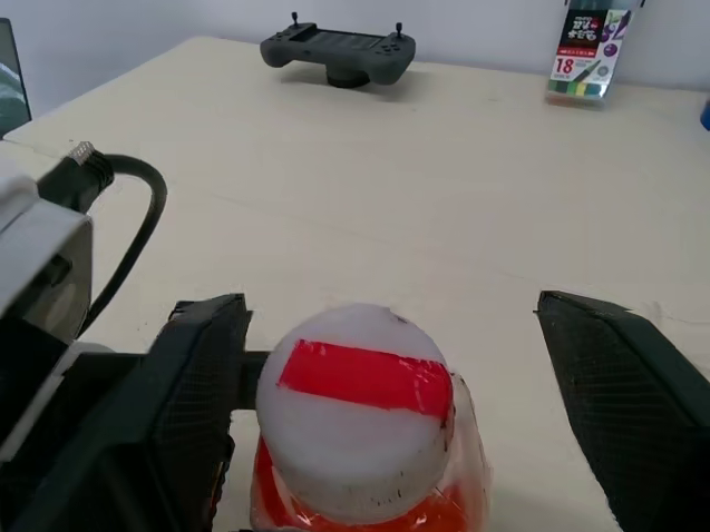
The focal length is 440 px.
- Range to the white cap located at (355, 410)?
- 3.4 inches
- Range to the point at (680, 378)?
- 2.5 inches
- Range to the point at (235, 324)?
- 3.4 inches
- Range to the point at (348, 63)?
- 21.5 inches
